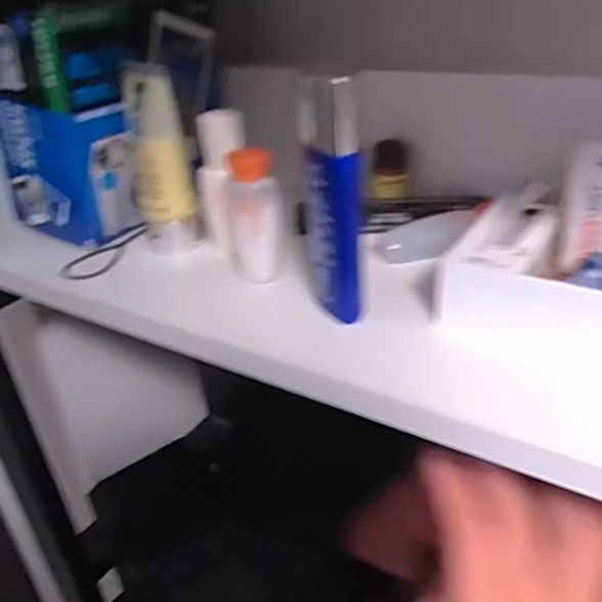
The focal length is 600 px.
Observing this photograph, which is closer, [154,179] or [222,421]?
[154,179]

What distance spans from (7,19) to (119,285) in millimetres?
150

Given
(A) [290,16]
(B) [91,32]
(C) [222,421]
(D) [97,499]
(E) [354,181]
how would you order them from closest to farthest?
1. (E) [354,181]
2. (B) [91,32]
3. (A) [290,16]
4. (D) [97,499]
5. (C) [222,421]

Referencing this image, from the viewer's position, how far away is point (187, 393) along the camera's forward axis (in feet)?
2.020

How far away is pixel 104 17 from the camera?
0.317 m

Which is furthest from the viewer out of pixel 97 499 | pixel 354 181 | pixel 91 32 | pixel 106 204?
pixel 97 499

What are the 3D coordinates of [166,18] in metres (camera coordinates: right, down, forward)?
(-0.079, -0.165, 0.348)

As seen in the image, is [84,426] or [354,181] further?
[84,426]

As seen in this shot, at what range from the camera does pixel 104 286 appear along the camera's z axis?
36.1 cm

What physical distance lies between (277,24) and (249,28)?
0.024 m

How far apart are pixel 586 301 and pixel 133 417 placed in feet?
1.457

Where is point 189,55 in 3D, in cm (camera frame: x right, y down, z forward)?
(-7.0, -15.5, 37.8)

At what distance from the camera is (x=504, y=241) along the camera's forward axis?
27.5cm

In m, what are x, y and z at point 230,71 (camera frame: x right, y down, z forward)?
(-0.049, -0.159, 0.413)

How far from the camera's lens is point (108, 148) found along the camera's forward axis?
0.342m

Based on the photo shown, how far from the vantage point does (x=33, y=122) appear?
1.099 feet

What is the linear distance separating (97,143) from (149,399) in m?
0.313

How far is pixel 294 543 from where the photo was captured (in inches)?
19.07

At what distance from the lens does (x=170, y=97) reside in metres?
0.309

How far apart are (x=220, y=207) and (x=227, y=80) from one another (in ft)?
0.448

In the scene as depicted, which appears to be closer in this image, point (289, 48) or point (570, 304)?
point (570, 304)

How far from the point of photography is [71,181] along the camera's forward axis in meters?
0.341

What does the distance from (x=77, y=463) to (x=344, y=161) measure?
422 mm
